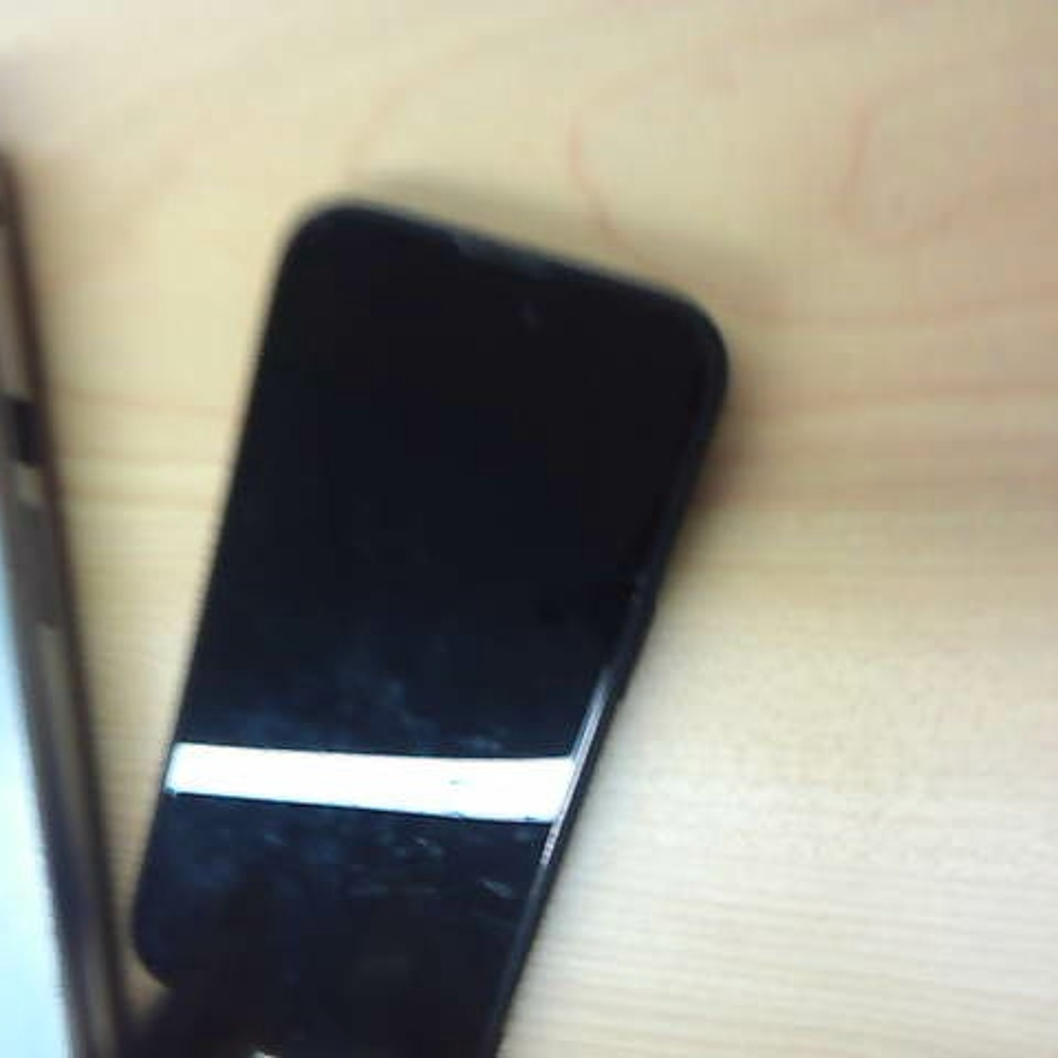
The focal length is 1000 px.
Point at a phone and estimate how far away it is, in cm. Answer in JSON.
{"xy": [439, 640], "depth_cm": 17.8}
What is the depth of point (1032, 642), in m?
0.154
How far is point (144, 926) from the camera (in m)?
0.212
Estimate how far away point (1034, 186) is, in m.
0.145
